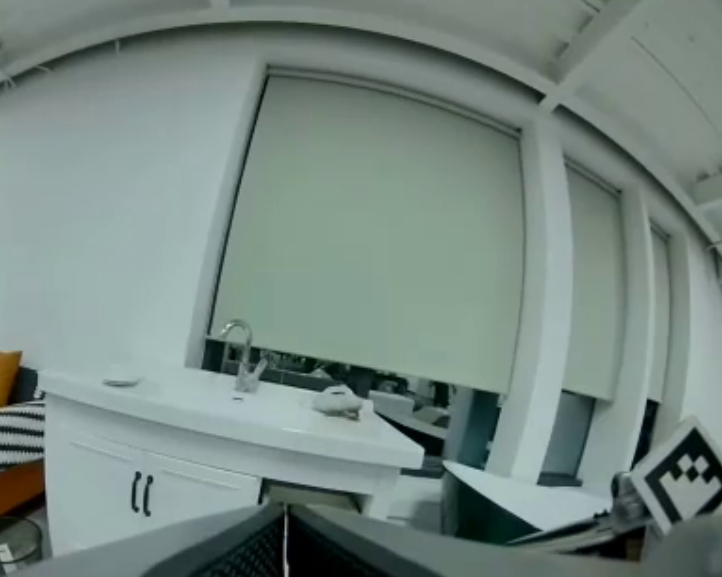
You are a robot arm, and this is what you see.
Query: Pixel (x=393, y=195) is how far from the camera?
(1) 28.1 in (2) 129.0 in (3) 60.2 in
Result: 3
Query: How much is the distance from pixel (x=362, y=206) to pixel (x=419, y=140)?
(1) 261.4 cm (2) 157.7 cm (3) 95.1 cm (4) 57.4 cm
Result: 4
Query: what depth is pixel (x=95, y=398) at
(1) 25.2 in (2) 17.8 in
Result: 2
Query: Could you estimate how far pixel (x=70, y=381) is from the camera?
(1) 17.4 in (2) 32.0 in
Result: 1
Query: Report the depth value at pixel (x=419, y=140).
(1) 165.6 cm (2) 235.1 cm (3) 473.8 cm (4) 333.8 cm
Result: 1
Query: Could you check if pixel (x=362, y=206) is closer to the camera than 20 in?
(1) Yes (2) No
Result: 2
